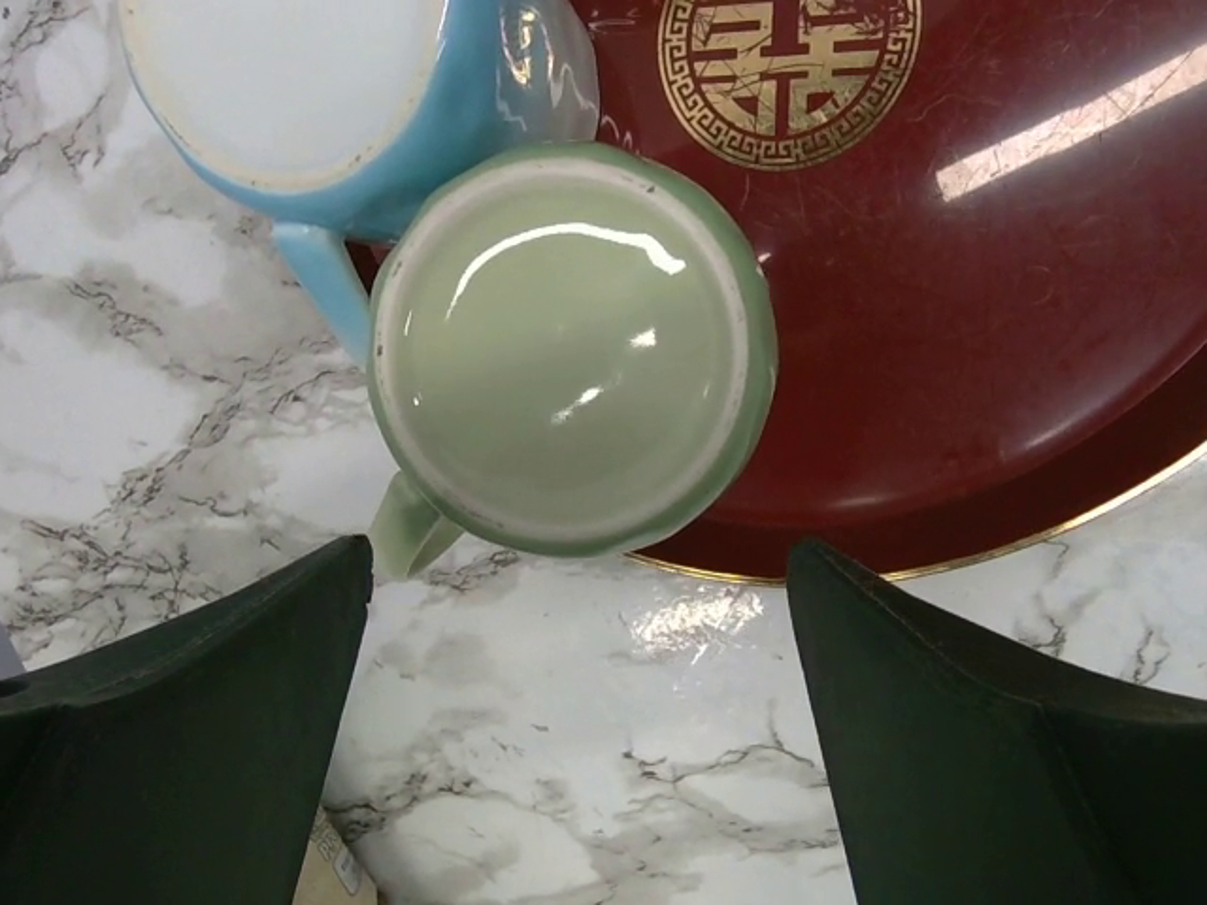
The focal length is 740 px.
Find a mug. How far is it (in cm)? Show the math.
Location: (572, 362)
Endpoints: (540, 145), (586, 556)
Size in the image = √((586 − 540)² + (556 − 145)²) = 414 px
Physical size ≈ 7.7 cm
Distance = focal length × physical size / size in the image = 740 × 7.7 / 414 = 13.8 cm
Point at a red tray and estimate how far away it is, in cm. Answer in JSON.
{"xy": [962, 183], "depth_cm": 20.0}
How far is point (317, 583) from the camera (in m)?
0.123
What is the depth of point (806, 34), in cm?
20.0
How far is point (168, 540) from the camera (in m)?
0.288
